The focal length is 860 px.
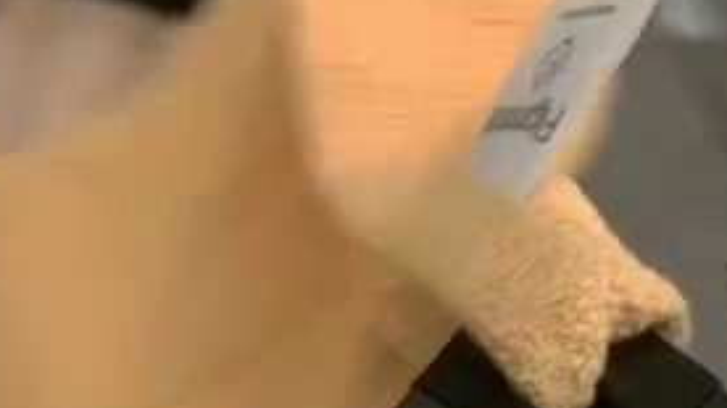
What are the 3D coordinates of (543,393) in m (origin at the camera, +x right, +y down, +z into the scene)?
(0.016, 0.017, 0.077)

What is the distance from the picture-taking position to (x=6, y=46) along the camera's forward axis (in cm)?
70.5

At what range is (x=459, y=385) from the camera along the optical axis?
75 mm

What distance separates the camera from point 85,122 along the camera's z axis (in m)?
0.68

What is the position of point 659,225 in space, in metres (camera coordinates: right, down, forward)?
(0.833, 0.059, 2.335)

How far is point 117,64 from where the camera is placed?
744 millimetres

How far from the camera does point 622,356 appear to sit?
0.263 ft

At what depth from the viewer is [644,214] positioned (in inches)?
92.23

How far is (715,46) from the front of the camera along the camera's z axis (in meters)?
3.32

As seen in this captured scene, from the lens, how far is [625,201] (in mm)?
2367

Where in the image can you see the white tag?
(562, 85)
